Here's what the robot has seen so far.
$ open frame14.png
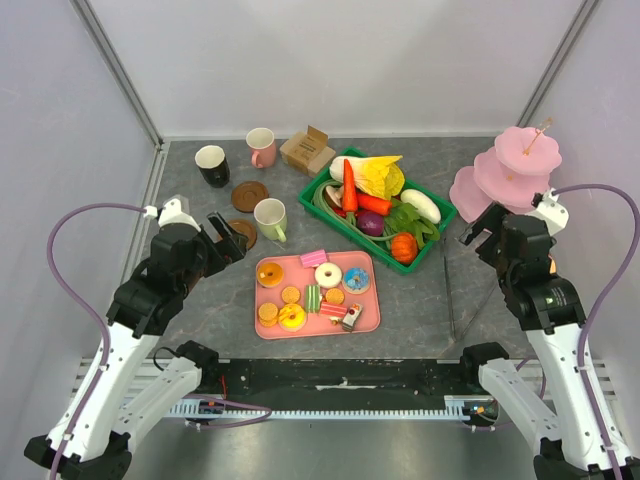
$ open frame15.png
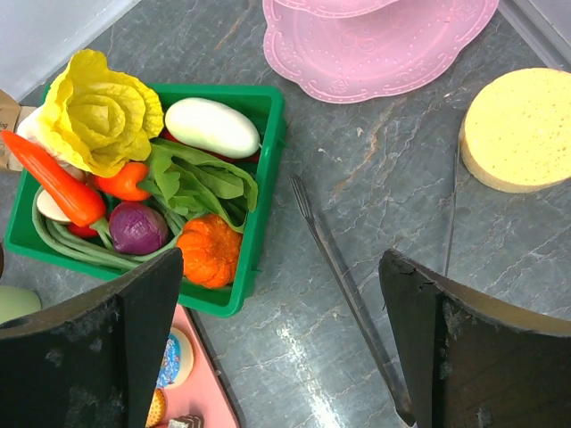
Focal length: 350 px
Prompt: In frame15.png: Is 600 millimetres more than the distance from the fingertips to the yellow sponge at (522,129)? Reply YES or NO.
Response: YES.

